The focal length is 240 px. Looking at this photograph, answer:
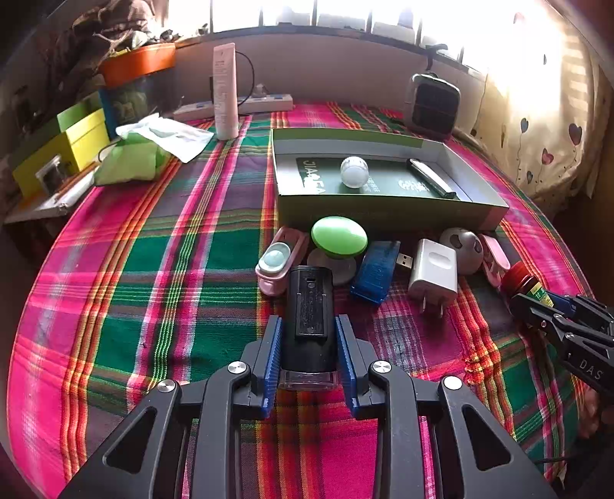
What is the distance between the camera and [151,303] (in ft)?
0.43

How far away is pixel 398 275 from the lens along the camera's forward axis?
157mm

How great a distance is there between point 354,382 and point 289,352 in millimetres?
38

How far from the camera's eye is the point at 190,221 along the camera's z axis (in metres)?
0.18

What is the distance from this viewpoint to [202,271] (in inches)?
5.93

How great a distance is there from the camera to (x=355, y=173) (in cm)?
20.6

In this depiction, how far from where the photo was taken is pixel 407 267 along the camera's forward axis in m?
0.15

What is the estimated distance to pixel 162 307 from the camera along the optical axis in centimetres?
13.0

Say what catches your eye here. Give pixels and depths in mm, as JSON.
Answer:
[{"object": "open box", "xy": [383, 213], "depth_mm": 167}]

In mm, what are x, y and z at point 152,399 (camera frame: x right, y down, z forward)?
(-50, 45, 55)

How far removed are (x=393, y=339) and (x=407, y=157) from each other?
25.9 cm

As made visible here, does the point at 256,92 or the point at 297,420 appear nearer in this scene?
the point at 297,420

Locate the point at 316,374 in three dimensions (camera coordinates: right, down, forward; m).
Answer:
(0.004, 0.050, 0.095)

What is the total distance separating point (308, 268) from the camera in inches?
5.04

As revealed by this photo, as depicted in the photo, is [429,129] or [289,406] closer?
[289,406]

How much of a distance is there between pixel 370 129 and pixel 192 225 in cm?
35.2

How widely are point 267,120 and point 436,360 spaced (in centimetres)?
41.6

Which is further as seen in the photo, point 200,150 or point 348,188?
point 200,150
